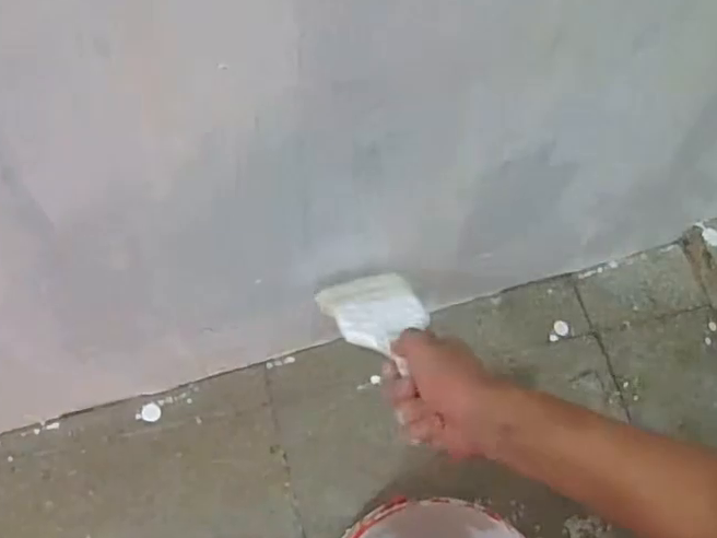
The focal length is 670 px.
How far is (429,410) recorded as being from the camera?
0.472 m

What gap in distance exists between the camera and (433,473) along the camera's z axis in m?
0.688

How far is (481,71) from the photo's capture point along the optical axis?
445 mm

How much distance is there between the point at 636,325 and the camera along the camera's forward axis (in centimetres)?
79.2

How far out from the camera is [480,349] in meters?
0.758

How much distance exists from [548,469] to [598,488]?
0.038m

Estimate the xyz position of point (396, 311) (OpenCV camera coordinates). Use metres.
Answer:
(0.033, 0.036, 0.576)

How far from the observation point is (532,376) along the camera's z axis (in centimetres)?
74.8

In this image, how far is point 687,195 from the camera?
74.9 cm

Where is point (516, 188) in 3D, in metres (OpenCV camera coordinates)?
(0.143, -0.075, 0.598)

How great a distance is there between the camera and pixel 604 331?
30.90 inches

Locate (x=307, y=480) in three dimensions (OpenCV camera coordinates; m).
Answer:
(-0.052, 0.217, 0.670)

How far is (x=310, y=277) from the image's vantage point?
1.996 feet
